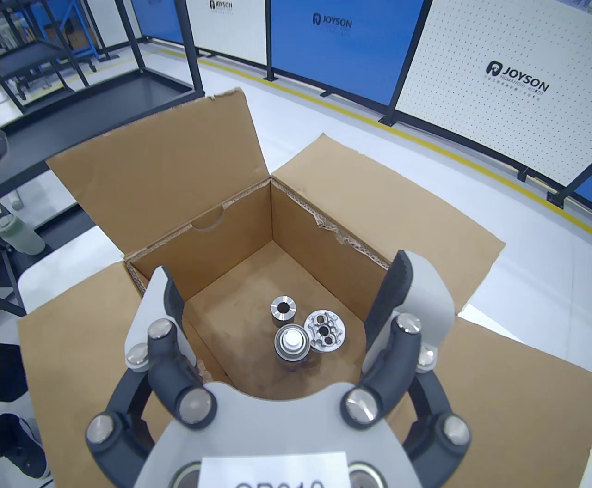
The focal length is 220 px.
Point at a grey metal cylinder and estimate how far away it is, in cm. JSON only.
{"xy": [282, 307], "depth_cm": 34.1}
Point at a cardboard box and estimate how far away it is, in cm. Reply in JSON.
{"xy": [179, 187], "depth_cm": 26.0}
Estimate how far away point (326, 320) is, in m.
0.314
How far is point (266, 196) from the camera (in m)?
0.356
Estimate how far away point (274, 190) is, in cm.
34.8
